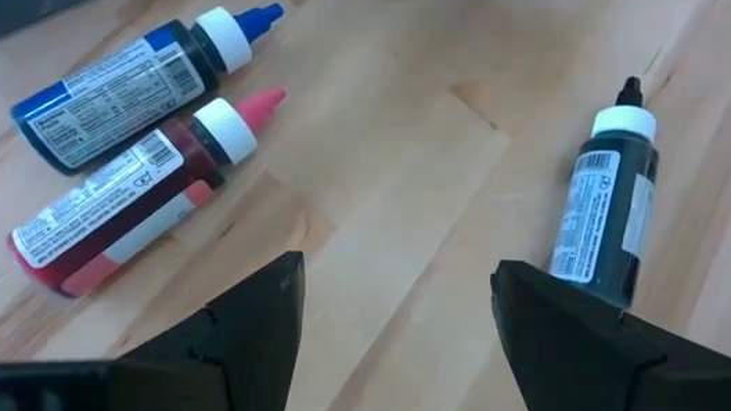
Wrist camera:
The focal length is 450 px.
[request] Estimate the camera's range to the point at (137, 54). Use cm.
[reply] 17.8
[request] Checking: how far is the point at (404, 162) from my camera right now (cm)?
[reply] 21.9
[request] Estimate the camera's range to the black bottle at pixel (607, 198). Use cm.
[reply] 19.5
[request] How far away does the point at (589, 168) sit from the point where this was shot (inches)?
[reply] 8.1
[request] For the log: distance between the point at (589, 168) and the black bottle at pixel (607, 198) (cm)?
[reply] 1.8
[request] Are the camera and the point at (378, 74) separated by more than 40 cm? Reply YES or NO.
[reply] NO
